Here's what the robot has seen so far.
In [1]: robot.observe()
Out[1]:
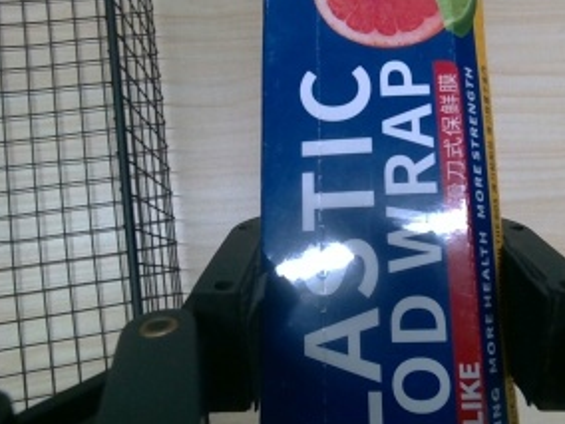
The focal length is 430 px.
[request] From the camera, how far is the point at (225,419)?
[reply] It's about 0.223 m away.
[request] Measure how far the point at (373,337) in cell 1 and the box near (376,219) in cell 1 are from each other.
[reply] 0.022 m
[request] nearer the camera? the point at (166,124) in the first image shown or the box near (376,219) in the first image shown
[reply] That's the box near (376,219) in the first image shown.
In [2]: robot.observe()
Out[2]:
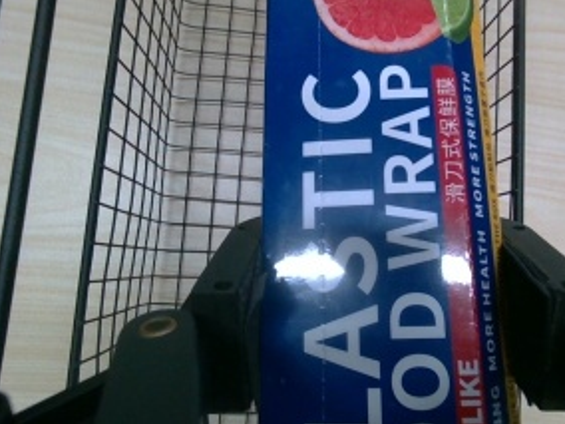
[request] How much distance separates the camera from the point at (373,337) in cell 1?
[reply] Roughly 0.077 m from the viewpoint.
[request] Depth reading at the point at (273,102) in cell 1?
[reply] Estimated at 0.090 m.
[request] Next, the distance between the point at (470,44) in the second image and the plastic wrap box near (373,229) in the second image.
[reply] I'd say 0.045 m.
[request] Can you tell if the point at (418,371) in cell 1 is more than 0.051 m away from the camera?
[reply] yes
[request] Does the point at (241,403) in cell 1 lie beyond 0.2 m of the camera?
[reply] no
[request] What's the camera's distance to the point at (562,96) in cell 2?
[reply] Somewhere near 0.237 m.
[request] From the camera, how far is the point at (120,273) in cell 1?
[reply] Close to 0.233 m.
